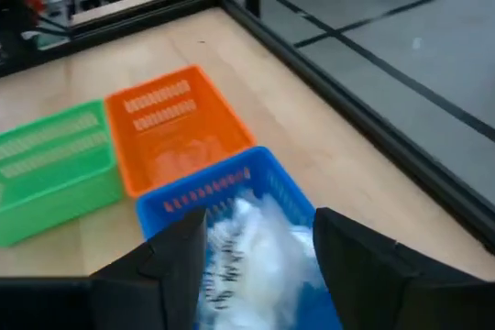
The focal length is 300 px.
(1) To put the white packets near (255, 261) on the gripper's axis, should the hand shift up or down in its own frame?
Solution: down
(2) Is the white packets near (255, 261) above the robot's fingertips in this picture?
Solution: no
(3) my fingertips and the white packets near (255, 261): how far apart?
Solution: about 0.087 m
